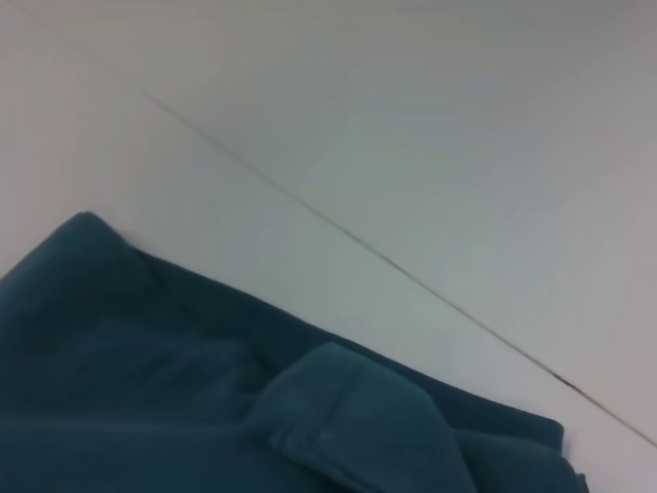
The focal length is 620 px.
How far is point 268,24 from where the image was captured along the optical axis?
0.48 meters

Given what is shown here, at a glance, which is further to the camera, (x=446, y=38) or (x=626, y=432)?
(x=446, y=38)

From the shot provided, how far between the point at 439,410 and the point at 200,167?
0.639 ft

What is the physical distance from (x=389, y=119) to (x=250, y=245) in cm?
15.6

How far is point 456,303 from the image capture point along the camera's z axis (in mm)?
345

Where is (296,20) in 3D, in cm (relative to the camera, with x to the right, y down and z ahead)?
(-3.1, -18.1, 49.5)

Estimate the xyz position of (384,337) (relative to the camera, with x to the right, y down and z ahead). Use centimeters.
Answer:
(2.6, 4.6, 32.1)

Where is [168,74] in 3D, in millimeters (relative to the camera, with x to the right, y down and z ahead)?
(-111, -117, 420)

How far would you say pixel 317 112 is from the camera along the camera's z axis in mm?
427

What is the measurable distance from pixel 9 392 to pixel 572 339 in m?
0.28

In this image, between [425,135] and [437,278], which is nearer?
[437,278]

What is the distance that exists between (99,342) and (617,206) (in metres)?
0.34

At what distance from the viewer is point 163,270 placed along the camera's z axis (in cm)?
31.9

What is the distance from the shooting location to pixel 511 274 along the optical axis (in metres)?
0.37

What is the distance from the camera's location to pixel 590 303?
365mm

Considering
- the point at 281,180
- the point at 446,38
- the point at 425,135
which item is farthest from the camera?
the point at 446,38

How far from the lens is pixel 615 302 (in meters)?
0.37

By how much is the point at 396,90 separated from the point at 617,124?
178mm

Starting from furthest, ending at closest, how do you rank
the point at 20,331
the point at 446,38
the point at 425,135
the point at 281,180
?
the point at 446,38 → the point at 425,135 → the point at 281,180 → the point at 20,331

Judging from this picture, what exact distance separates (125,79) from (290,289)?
0.19 m

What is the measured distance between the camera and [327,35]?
49.0cm

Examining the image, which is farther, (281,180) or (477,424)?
(281,180)

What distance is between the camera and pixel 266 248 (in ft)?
1.12
